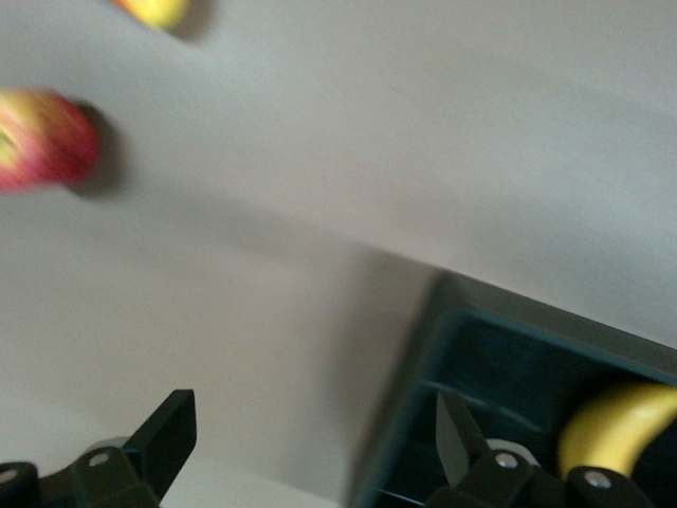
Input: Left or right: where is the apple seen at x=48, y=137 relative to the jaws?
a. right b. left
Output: b
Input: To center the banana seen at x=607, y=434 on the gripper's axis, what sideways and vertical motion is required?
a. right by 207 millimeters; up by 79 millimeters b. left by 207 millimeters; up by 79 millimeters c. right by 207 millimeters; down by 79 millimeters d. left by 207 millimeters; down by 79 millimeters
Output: c
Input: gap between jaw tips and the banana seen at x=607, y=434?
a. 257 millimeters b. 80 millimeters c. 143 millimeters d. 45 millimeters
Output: a
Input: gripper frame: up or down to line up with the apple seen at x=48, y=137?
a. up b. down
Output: a
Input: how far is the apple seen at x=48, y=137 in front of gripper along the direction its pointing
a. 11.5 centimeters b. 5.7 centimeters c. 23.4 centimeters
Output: a
